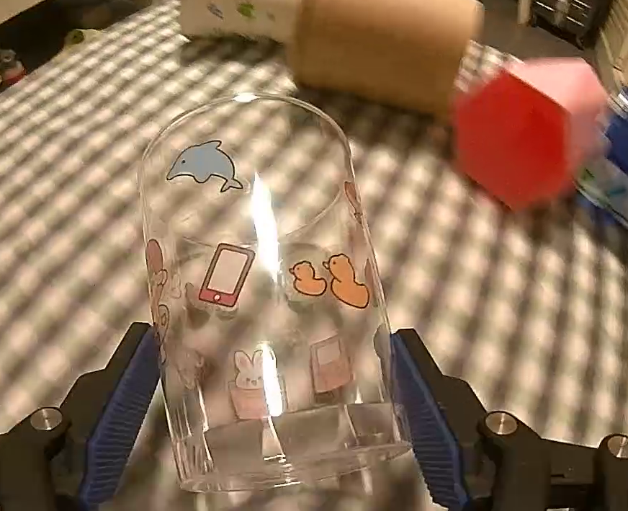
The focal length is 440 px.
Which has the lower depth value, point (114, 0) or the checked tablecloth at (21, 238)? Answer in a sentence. Of the checked tablecloth at (21, 238) and point (114, 0), the one nearer the lens is the checked tablecloth at (21, 238).
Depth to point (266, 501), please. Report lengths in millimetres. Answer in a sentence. Seen from the camera, point (266, 501) lies at a depth of 118 mm.
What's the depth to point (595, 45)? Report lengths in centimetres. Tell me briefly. Point (595, 45) appears at a camera distance of 169.9 cm.
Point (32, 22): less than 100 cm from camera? no
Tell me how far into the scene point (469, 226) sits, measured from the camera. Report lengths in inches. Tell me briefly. Measured from the camera, point (469, 226) is 7.6 in away.
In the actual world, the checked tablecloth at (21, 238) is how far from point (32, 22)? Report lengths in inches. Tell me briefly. The checked tablecloth at (21, 238) and point (32, 22) are 67.4 in apart.
